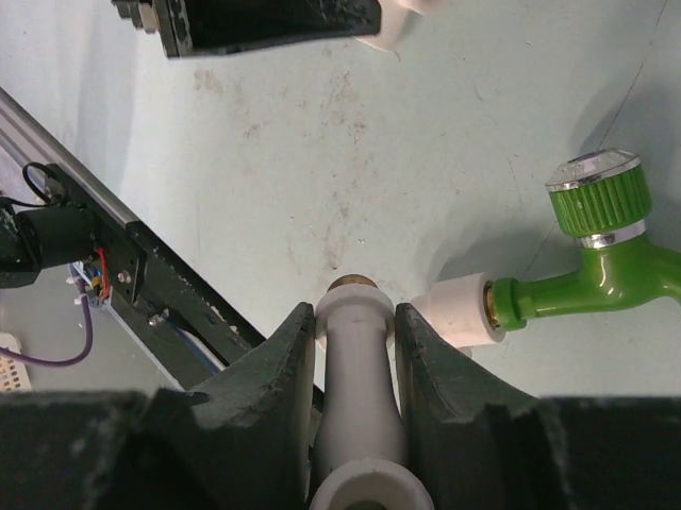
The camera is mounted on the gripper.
* **the surface at 525,290 camera distance (cm):** 22
* **the surface at 466,149 distance from lens (cm):** 25
* **the surface at 643,208 behind the surface at 82,415 (depth) (cm):** 15
